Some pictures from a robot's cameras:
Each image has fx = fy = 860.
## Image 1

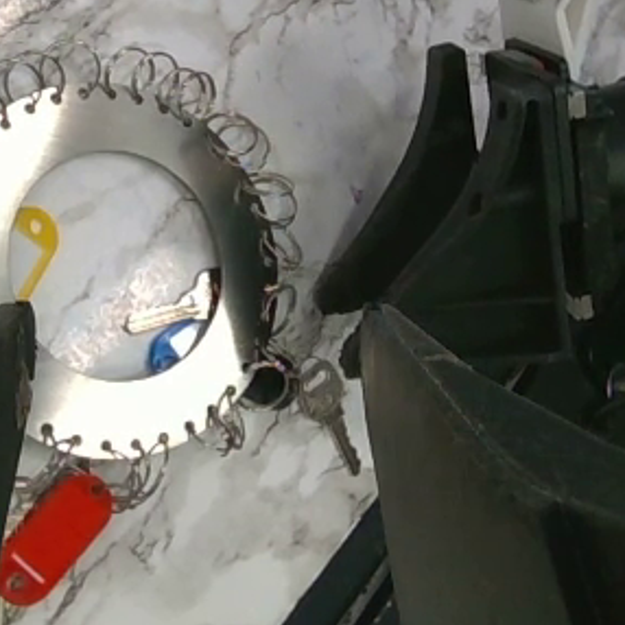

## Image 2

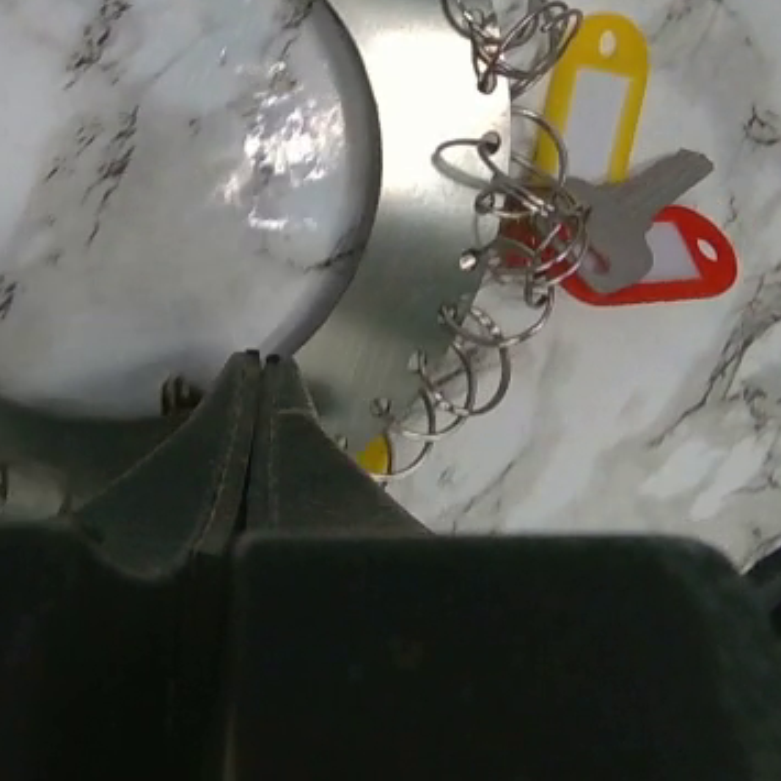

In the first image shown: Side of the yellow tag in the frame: left.
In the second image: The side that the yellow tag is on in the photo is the right.
